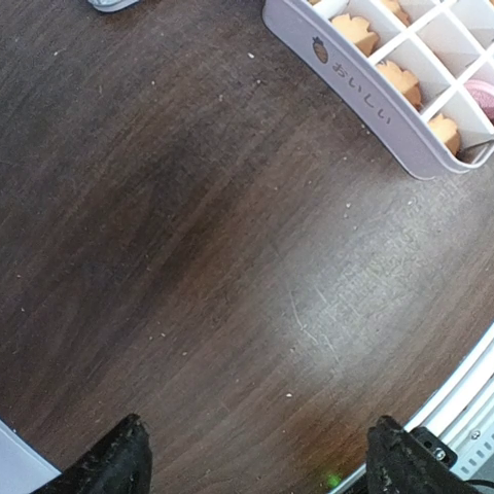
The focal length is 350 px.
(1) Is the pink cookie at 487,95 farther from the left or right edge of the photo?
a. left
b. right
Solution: a.
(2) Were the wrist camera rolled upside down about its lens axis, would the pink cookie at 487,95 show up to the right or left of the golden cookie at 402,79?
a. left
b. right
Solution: a.
